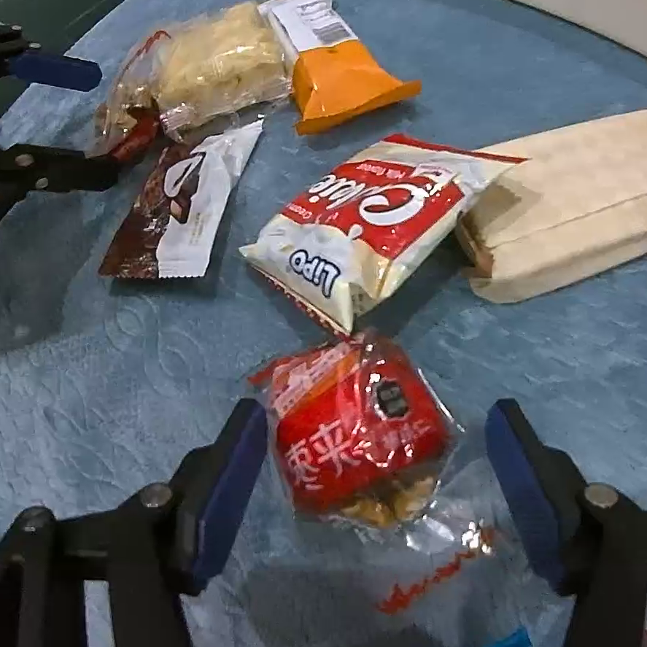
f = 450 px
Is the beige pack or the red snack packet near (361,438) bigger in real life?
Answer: the beige pack
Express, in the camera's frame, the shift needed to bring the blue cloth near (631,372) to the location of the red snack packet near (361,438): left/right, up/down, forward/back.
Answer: 8.5 cm to the left, then 0.8 cm down, then 2.5 cm back
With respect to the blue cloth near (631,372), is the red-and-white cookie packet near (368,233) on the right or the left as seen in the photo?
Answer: left
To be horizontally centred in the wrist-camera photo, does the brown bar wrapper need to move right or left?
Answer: right
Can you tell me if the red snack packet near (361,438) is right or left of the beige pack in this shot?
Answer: left
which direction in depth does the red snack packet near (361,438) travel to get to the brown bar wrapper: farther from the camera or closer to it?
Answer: farther
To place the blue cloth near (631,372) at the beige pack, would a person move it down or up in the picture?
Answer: up
